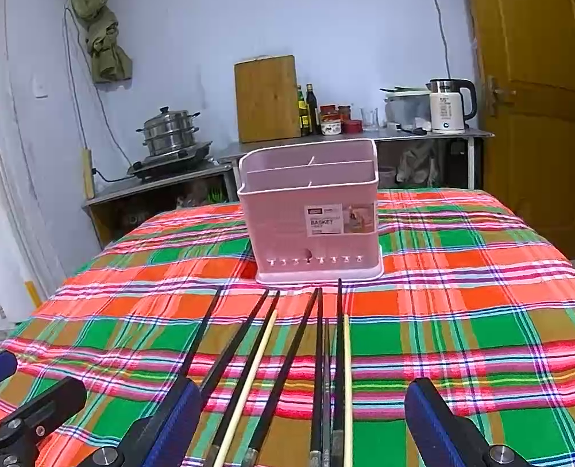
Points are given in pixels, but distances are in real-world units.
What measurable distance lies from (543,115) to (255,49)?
4.877 ft

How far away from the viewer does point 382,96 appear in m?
1.74

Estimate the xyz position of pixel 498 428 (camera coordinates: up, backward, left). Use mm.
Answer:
(-120, -172, -137)

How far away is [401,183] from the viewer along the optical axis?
5.666 feet

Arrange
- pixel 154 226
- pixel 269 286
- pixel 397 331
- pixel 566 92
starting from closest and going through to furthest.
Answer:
pixel 397 331, pixel 269 286, pixel 154 226, pixel 566 92

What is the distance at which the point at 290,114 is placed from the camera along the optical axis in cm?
173.2

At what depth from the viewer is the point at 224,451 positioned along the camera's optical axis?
0.656 ft

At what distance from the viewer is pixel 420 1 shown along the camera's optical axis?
4.979 feet

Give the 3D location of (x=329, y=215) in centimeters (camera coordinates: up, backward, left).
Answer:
(1.9, -36.4, -4.3)

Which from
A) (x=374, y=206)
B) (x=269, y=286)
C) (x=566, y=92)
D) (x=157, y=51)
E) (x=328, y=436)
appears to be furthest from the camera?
(x=157, y=51)

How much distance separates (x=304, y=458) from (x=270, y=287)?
22.5 centimetres

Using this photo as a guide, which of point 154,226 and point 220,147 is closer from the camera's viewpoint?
point 154,226

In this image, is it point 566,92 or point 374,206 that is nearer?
point 374,206

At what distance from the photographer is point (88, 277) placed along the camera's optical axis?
51.9 cm

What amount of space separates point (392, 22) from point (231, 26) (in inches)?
32.70

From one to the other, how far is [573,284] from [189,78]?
1.92m

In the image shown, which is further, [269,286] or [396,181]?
[396,181]

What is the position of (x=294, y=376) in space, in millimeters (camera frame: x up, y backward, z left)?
(-111, -259, -5)

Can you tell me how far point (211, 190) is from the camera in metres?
1.54

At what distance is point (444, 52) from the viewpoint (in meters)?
1.61

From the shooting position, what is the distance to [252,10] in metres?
1.61

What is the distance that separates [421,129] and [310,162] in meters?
1.22

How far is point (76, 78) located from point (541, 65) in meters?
2.23
